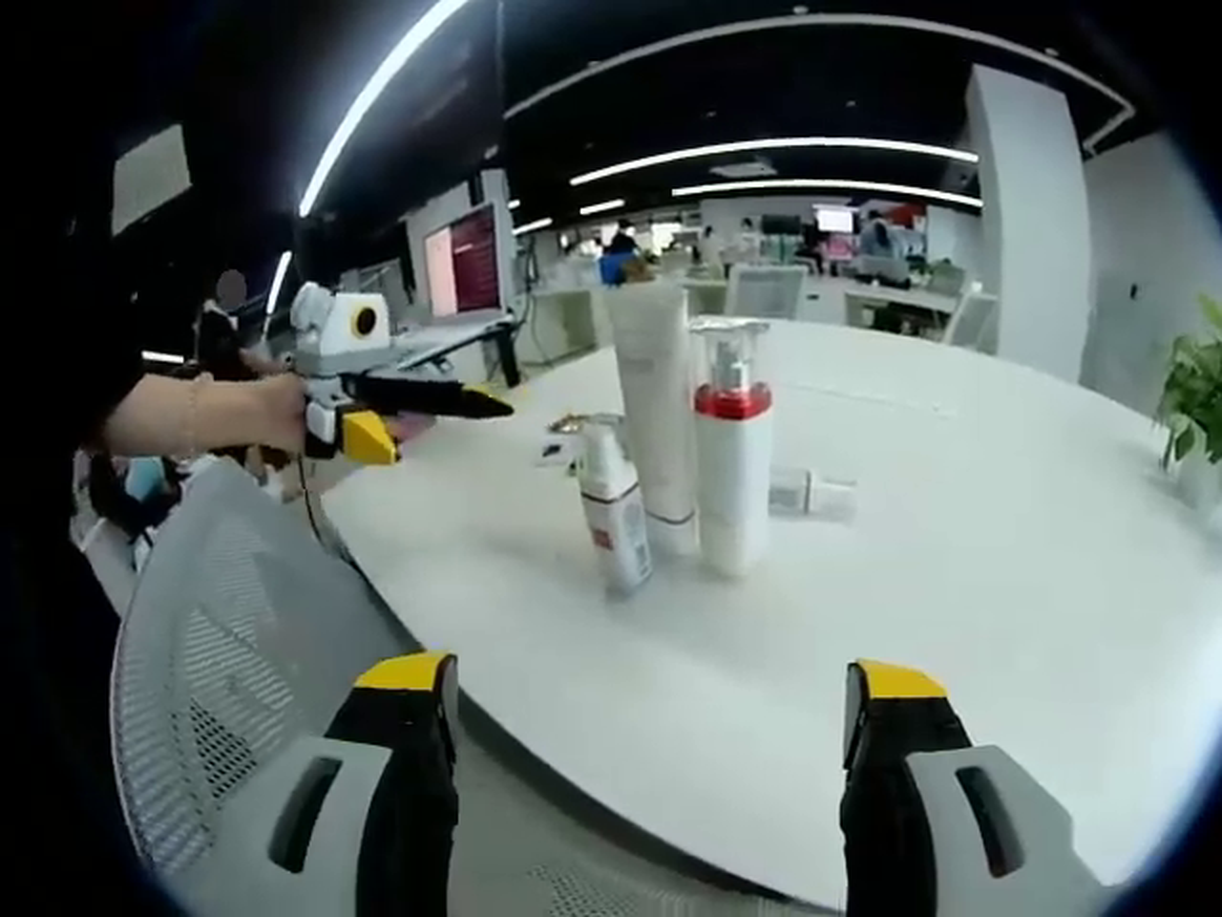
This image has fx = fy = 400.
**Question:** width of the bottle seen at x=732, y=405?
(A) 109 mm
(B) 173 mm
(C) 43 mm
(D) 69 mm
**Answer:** C

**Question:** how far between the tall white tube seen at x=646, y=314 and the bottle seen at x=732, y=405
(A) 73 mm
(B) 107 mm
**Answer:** A

